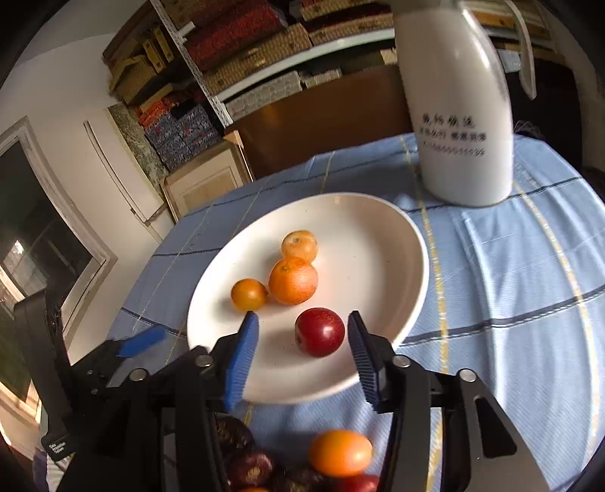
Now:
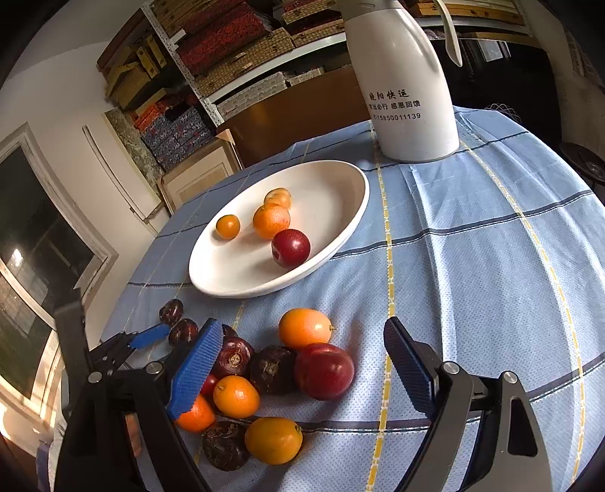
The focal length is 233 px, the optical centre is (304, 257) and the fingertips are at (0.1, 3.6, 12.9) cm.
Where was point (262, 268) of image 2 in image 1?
[278, 345]
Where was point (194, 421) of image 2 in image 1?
out of view
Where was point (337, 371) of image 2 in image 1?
out of view
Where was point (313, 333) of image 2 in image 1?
[353, 465]
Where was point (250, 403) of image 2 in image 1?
out of view
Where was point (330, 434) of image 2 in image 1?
out of view
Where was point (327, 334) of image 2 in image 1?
[367, 463]
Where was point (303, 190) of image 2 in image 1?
[332, 232]
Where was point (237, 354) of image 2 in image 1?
[257, 468]
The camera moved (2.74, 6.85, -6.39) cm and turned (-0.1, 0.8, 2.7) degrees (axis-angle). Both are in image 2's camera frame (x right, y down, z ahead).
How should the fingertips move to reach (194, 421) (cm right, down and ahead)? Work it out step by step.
Match in image 1: out of view, so can't triangulate
Estimated depth ~ 13.4 cm
Right of the camera ~ -8.6 cm
Down from the camera ~ 12.8 cm
From the fingertips = (right, down, depth) - fingertips = (-8.6, 12.8, 13.4) - (0.1, 3.6, 12.9) = (-8.7, 9.2, 0.5) cm
Between the fingers? no
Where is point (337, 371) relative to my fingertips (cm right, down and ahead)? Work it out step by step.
Match in image 1: out of view, so can't triangulate
Estimated depth ~ 12.6 cm
Right of the camera ~ 1.9 cm
Down from the camera ~ 6.8 cm
From the fingertips = (right, down, depth) - fingertips = (1.9, 6.8, 12.6) - (0.1, 3.6, 12.9) = (1.8, 3.2, -0.3) cm
Between the fingers? no
